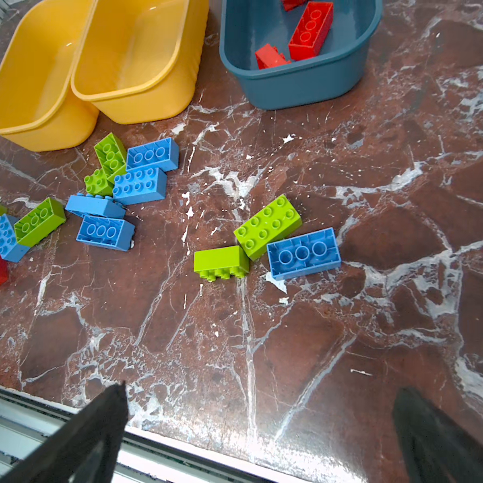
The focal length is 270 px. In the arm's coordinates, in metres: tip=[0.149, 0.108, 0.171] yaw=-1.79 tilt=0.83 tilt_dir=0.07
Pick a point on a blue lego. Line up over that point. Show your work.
Blue lego: pixel (139, 186)
Spot straight below the gripper: (308, 362)
Gap right in the image: about -0.190 m
Gap up in the image: about 0.184 m
Image right, in the arm's axes = (cos(yaw), sin(yaw)) = (cos(-1.79), sin(-1.79)) = (-0.217, -0.976)
Image up, in the arm's axes = (-sin(yaw), cos(yaw)) = (0.976, -0.217)
Move = gap right * image right + gap up * image up = -0.190 * (-0.217, -0.976) + 0.184 * (0.976, -0.217) = (0.221, 0.146) m
New position = tip + move = (0.149, 0.108) + (0.221, 0.146) = (0.370, 0.254) m
Length of the move = sqrt(0.221^2 + 0.146^2) = 0.265 m
Lined up already (within 0.02 m)? 0.265 >= 0.02, so no
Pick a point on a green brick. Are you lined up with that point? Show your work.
Green brick: pixel (219, 262)
Spot straight below the gripper: (308, 362)
Gap right in the image: about -0.076 m
Gap up in the image: about 0.085 m
Image right, in the arm's axes = (cos(yaw), sin(yaw)) = (cos(-1.79), sin(-1.79)) = (-0.217, -0.976)
Image up, in the arm's axes = (-sin(yaw), cos(yaw)) = (0.976, -0.217)
Move = gap right * image right + gap up * image up = -0.076 * (-0.217, -0.976) + 0.085 * (0.976, -0.217) = (0.099, 0.056) m
New position = tip + move = (0.149, 0.108) + (0.099, 0.056) = (0.248, 0.164) m
Length of the move = sqrt(0.099^2 + 0.056^2) = 0.114 m
Lined up (within 0.02 m)? 0.114 >= 0.02, so no
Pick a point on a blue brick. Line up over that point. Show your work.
Blue brick: pixel (308, 254)
Spot straight below the gripper: (308, 362)
Gap right in the image: about 0.007 m
Gap up in the image: about 0.089 m
Image right, in the arm's axes = (cos(yaw), sin(yaw)) = (cos(-1.79), sin(-1.79)) = (-0.217, -0.976)
Image up, in the arm's axes = (-sin(yaw), cos(yaw)) = (0.976, -0.217)
Move = gap right * image right + gap up * image up = 0.007 * (-0.217, -0.976) + 0.089 * (0.976, -0.217) = (0.085, -0.026) m
New position = tip + move = (0.149, 0.108) + (0.085, -0.026) = (0.234, 0.082) m
Length of the move = sqrt(0.085^2 + (-0.026)^2) = 0.089 m
Lined up already (within 0.02 m)? 0.089 >= 0.02, so no
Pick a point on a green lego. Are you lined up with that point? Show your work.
Green lego: pixel (275, 222)
Spot straight below the gripper: (308, 362)
Gap right in the image: about -0.022 m
Gap up in the image: about 0.122 m
Image right, in the arm's axes = (cos(yaw), sin(yaw)) = (cos(-1.79), sin(-1.79)) = (-0.217, -0.976)
Image up, in the arm's axes = (-sin(yaw), cos(yaw)) = (0.976, -0.217)
Move = gap right * image right + gap up * image up = -0.022 * (-0.217, -0.976) + 0.122 * (0.976, -0.217) = (0.124, -0.005) m
New position = tip + move = (0.149, 0.108) + (0.124, -0.005) = (0.273, 0.103) m
Length of the move = sqrt(0.124^2 + (-0.005)^2) = 0.124 m
Lined up (within 0.02 m)? 0.124 >= 0.02, so no
